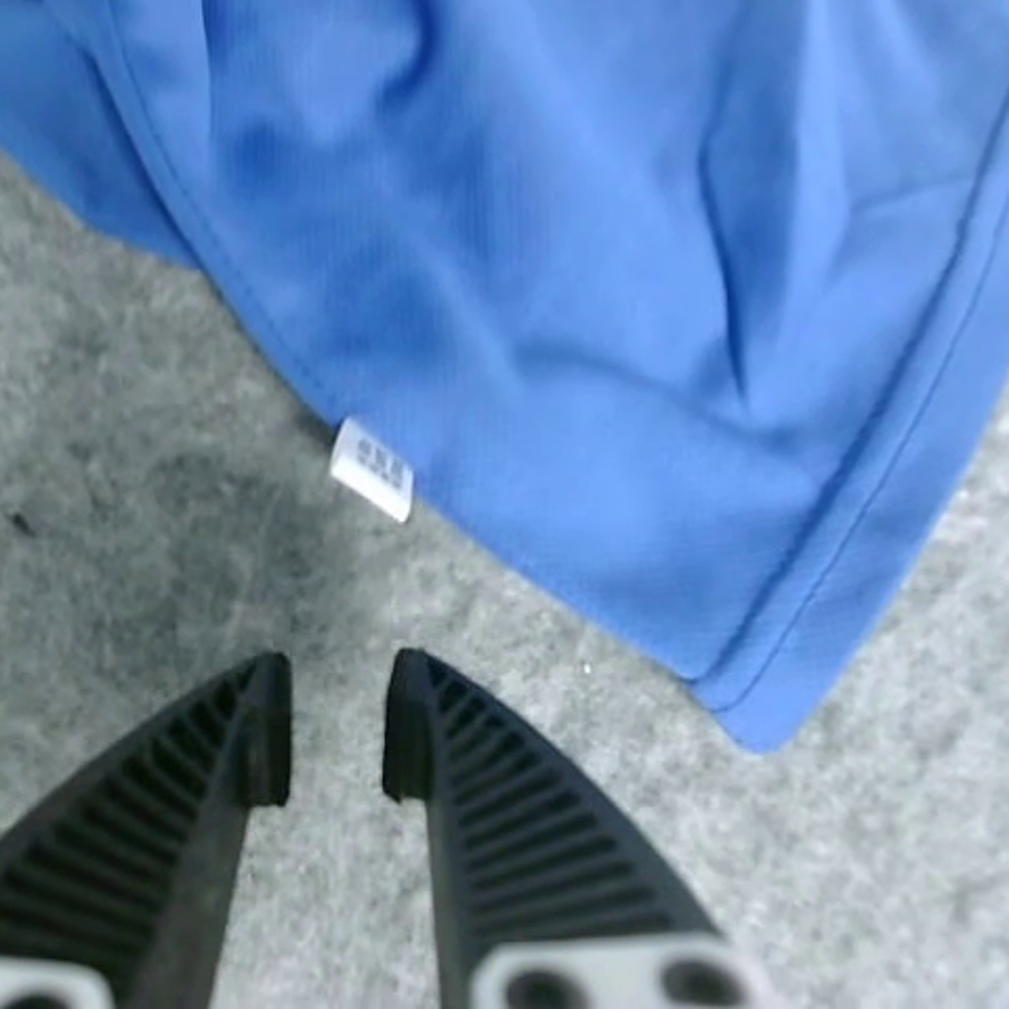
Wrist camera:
Input: Say the depth of the blue shirt at (558, 272).
Output: 17.9 cm
Input: What's the camera's distance to the small white tag at (373, 469)?
Output: 16.5 cm
Input: What's the biggest dimension of the small white tag at (373, 469)?
Output: 1.7 cm
